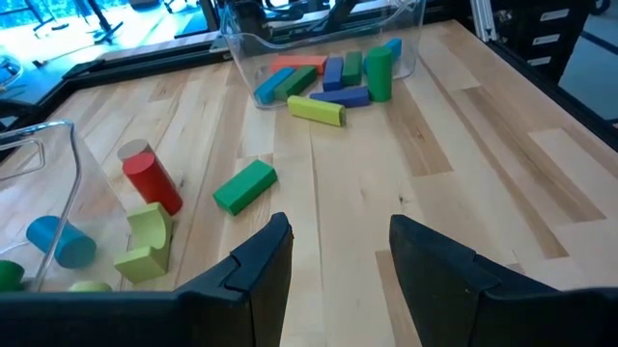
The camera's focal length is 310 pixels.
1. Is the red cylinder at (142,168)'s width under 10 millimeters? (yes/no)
No
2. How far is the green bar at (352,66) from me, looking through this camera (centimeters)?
~43.3 centimeters
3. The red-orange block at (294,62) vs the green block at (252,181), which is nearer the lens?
The green block
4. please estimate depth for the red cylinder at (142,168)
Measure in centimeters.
~27.7 centimeters
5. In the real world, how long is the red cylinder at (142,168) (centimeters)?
~6.6 centimeters
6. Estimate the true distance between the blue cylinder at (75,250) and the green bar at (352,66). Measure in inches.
~14.9 inches
